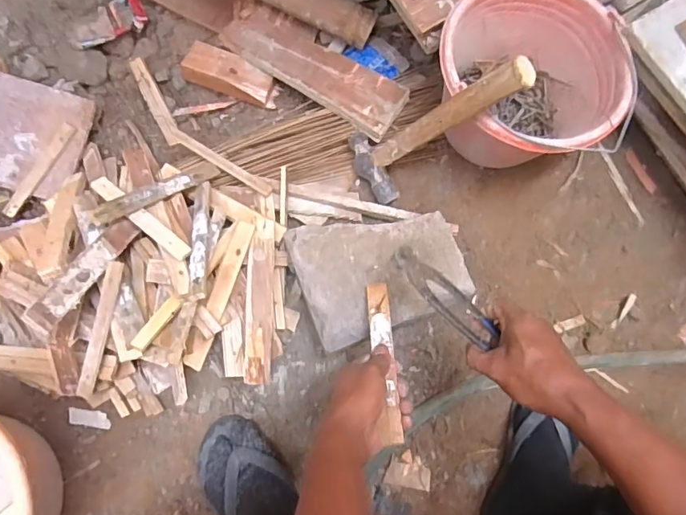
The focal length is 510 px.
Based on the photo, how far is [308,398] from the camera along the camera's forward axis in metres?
0.712

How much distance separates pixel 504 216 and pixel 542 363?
39.4 centimetres

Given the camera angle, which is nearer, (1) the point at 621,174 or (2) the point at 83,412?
(2) the point at 83,412

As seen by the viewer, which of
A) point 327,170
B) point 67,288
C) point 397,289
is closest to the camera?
point 67,288

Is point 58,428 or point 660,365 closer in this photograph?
point 58,428

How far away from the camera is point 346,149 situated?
2.543 ft

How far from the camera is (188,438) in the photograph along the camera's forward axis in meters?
0.673

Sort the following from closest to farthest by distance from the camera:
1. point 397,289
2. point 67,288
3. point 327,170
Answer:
point 67,288, point 397,289, point 327,170

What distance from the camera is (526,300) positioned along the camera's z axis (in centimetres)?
77.7

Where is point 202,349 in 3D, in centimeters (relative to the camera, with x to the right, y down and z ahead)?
(-17.9, 11.7, 63.7)

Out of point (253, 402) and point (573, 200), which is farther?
point (573, 200)

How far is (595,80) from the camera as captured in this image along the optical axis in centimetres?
73.2

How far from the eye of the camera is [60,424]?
0.669 metres

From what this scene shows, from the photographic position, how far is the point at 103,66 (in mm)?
820

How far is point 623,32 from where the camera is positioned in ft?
2.288

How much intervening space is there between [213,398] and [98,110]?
1.616 ft

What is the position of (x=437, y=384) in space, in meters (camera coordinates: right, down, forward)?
(0.140, 0.189, 0.749)

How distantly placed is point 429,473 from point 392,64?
63.4 centimetres

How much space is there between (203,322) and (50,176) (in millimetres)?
353

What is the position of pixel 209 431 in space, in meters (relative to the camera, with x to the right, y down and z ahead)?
(-0.183, 0.236, 0.677)

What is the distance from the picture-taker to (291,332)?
70.8 cm

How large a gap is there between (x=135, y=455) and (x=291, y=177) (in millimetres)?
448

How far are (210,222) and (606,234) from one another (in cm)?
61.4
